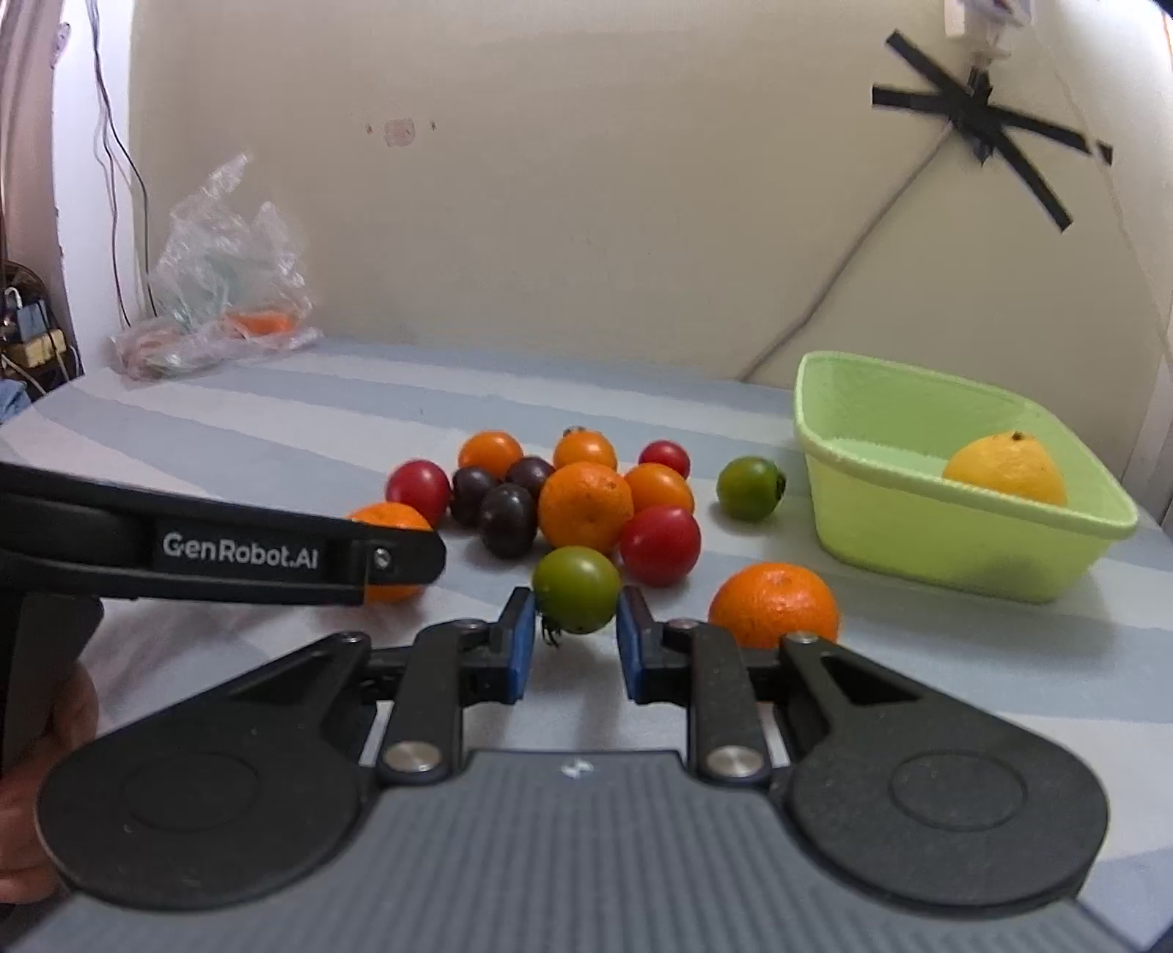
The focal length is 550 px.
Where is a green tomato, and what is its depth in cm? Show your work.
Location: (575, 591)
Edges: (566, 546), (589, 633)
Span in the image = sqrt((589 - 566)**2 + (633 - 546)**2) = 90 px
True span ~ 2.4 cm
Depth = focal length * true span / span in the image = 550 * 2.4 / 90 = 14.7 cm
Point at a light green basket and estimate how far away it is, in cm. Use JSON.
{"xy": [953, 536], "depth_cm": 17.3}
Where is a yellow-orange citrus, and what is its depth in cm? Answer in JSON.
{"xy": [1004, 466], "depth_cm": 17.5}
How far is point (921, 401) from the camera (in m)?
0.30
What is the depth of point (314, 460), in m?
0.30
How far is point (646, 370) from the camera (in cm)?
46.6
